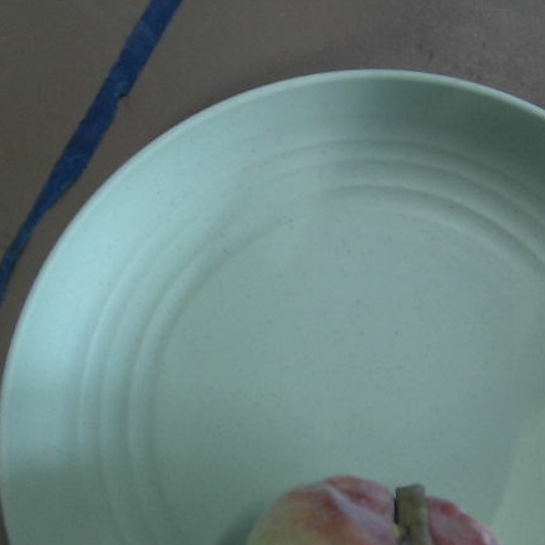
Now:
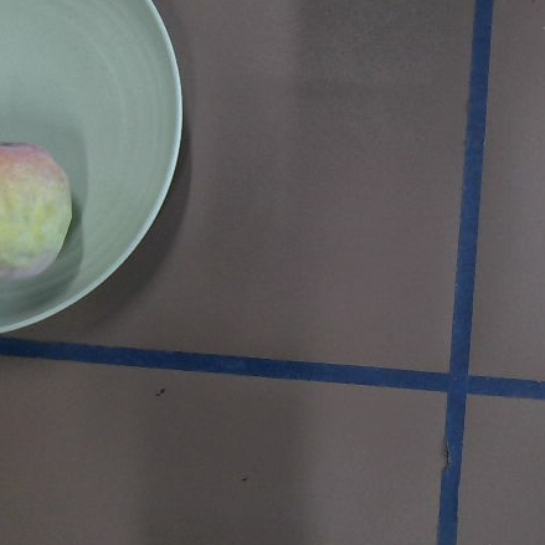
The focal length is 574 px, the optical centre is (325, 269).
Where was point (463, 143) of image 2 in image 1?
out of view
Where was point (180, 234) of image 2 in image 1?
out of view
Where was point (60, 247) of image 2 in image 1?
out of view
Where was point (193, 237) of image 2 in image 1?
out of view
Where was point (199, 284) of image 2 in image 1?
out of view
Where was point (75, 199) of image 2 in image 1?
out of view
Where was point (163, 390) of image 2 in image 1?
out of view
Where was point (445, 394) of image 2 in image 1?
out of view
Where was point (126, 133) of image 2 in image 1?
out of view
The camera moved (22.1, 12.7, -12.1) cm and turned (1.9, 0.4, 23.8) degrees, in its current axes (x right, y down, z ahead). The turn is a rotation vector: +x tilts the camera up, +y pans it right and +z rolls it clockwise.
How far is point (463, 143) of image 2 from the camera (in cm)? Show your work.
In image 1: out of view, so can't triangulate
Depth: about 31.5 cm
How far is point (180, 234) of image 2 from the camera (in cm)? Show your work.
In image 1: out of view, so can't triangulate
Depth: about 31.6 cm
